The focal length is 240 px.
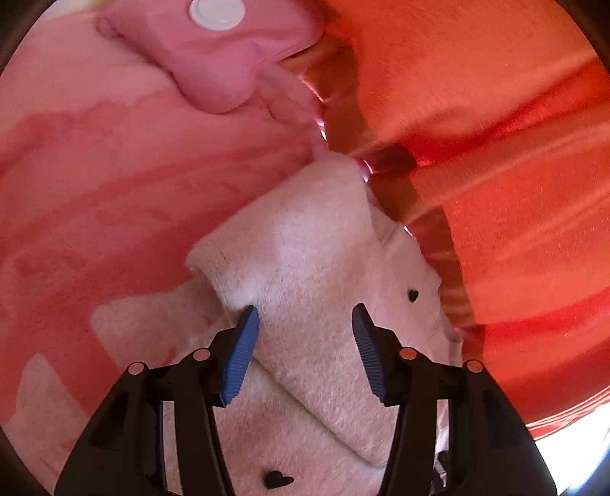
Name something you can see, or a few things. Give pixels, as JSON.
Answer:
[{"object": "small cream fleece garment", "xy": [305, 275]}, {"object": "white round disc", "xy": [218, 13]}, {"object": "pink patterned bedcover", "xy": [95, 172]}]

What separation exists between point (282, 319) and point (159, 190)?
10.8 cm

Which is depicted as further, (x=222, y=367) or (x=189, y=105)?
(x=189, y=105)

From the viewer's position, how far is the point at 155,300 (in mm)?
105

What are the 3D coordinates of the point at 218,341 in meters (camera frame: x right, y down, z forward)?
(-0.034, 0.035, 0.085)

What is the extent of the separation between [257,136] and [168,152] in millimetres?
77

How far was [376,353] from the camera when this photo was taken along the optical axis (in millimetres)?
81

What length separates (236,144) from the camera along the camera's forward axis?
16.3cm

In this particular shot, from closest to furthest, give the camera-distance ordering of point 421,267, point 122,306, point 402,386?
point 402,386 < point 122,306 < point 421,267

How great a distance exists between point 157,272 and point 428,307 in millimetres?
317

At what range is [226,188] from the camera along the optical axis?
15.4cm

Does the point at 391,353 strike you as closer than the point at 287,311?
Yes

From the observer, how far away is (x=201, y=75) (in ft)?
0.407

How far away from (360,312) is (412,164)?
228 mm

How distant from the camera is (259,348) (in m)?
0.119

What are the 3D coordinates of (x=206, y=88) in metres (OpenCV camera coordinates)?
(-0.075, -0.125, 0.134)

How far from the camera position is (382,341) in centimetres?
8.6

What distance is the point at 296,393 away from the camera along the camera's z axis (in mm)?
122
